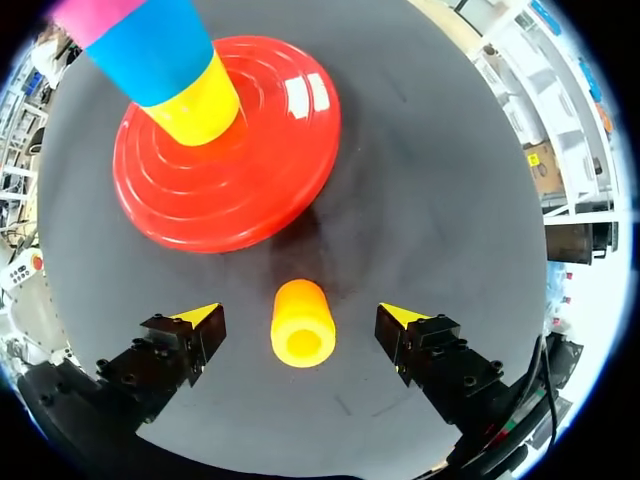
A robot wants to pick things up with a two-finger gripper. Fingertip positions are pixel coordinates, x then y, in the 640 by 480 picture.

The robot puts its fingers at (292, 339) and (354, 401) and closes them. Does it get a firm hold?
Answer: No

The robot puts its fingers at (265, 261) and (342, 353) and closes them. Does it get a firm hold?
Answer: Yes

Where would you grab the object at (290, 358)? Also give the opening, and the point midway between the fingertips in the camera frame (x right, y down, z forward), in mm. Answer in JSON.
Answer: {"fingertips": [[257, 313], [346, 311]], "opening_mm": 47, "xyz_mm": [-3, 42, 106]}

